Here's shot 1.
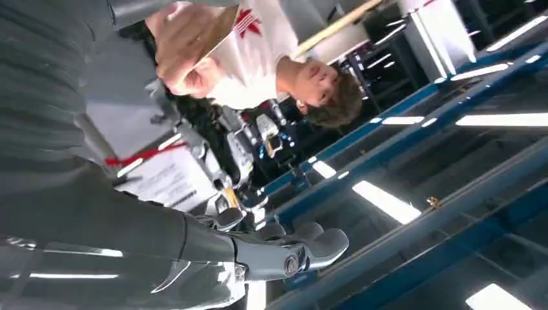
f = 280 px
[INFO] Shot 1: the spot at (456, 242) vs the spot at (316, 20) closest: The spot at (456, 242)
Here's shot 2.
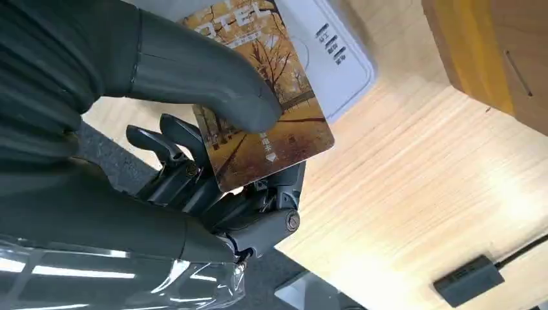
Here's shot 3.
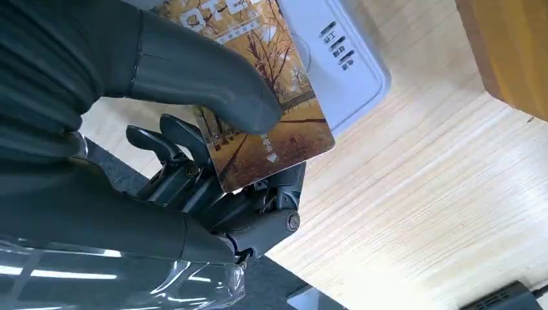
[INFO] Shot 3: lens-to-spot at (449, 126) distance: 0.2 m
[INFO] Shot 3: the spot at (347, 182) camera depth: 0.2 m
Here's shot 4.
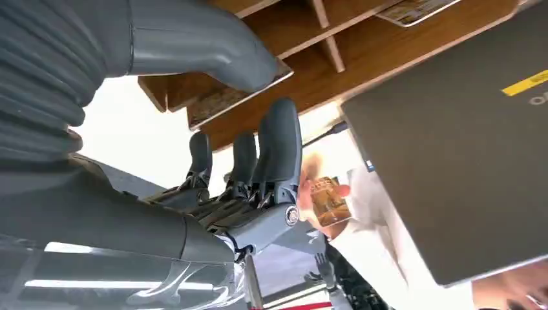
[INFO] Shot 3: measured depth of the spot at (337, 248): 0.3 m
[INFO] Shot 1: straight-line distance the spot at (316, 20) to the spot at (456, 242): 2.2 m
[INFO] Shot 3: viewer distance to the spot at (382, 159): 0.2 m
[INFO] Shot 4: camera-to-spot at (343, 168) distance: 0.6 m
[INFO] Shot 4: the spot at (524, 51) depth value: 0.3 m
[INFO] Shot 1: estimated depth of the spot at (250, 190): 2.3 m
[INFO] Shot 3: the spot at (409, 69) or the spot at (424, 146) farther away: The spot at (424, 146)
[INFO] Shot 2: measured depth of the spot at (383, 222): 0.3 m
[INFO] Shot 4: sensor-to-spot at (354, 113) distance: 0.4 m
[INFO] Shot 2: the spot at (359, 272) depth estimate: 0.3 m
